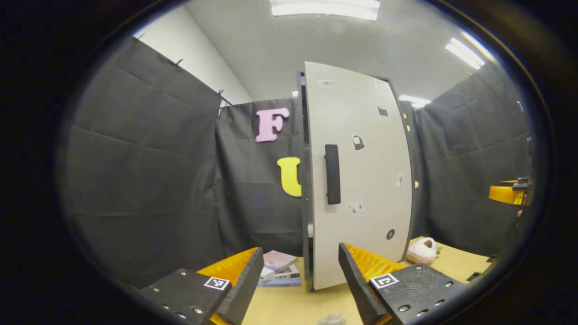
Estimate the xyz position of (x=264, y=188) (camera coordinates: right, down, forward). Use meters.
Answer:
(-0.126, 0.153, 0.800)

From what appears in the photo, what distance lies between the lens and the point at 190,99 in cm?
72.6

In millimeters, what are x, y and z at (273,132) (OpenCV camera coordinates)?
(-89, -191, 863)

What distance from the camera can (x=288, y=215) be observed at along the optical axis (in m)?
0.80

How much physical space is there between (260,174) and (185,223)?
514 millimetres

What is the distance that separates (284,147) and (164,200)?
2.276 ft

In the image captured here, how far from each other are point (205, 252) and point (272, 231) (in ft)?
1.43

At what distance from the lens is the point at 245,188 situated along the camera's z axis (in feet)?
2.60

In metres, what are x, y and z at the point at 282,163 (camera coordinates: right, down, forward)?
(-0.034, 0.009, 0.818)

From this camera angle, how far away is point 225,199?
2.658 feet

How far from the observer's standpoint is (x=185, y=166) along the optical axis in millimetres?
695

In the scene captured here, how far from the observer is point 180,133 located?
668 mm

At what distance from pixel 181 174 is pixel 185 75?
0.67m

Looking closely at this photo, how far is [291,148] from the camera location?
847mm

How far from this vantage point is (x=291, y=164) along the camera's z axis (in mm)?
817

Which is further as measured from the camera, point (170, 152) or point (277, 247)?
point (277, 247)

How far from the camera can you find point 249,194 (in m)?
0.79

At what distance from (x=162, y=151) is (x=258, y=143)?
0.51m

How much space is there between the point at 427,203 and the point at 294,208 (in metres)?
0.65
